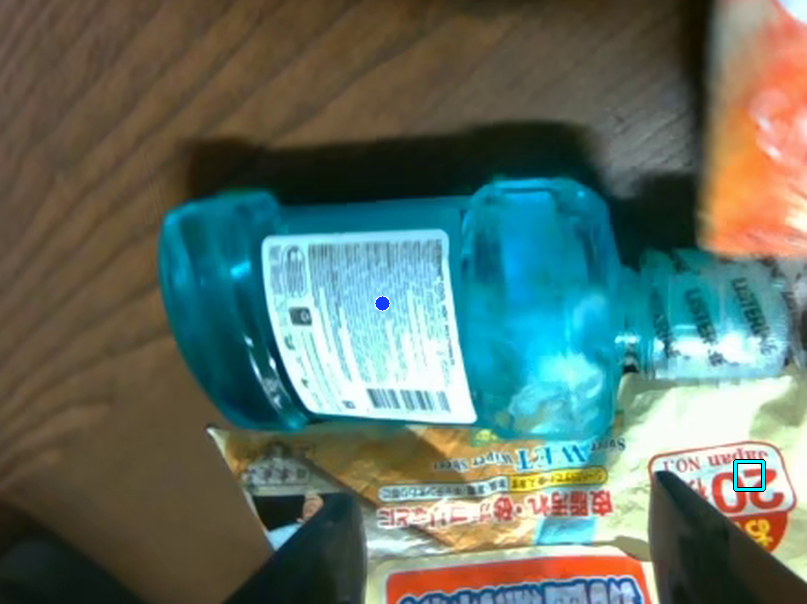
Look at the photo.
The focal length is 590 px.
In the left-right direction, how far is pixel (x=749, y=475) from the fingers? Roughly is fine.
0.06 m to the right
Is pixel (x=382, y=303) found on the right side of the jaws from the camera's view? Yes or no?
No
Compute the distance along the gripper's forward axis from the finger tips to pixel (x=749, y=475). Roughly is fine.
0.04 m
